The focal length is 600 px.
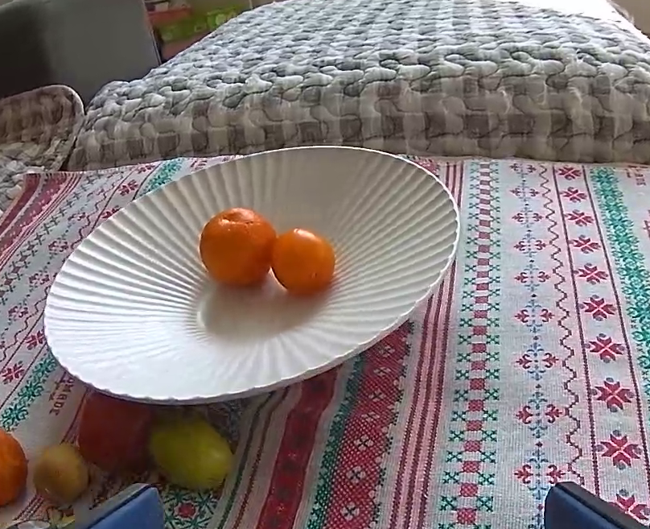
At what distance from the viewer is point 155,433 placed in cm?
22.4

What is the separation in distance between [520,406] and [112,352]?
0.601ft

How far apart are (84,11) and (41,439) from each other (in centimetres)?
48.5

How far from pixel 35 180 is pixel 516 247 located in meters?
0.403

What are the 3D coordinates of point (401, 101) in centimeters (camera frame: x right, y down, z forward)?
(5.5, -12.2, 43.2)

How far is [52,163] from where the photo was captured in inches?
19.91

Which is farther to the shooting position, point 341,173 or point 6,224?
point 6,224

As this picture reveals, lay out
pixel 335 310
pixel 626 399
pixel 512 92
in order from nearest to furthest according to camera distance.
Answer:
pixel 626 399, pixel 335 310, pixel 512 92

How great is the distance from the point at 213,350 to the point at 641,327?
0.667ft

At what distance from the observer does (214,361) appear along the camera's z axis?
0.877 ft

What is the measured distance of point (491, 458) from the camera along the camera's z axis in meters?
0.208

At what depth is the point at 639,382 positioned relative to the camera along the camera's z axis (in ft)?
0.731

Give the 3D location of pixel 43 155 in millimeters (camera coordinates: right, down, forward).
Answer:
(-265, -109, 517)

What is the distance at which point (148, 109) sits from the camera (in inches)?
19.45

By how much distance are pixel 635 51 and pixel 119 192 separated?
1.362 feet

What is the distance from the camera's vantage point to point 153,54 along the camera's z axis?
0.687 metres

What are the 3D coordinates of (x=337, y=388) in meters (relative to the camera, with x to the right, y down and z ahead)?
(0.005, 0.053, 0.255)

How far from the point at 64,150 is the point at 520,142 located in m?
0.391

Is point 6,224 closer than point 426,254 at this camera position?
No

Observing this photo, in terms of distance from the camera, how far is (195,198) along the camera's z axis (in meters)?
0.370

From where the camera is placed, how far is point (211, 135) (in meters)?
0.470

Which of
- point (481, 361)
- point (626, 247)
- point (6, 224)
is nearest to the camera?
point (481, 361)

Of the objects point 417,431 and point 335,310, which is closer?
point 417,431
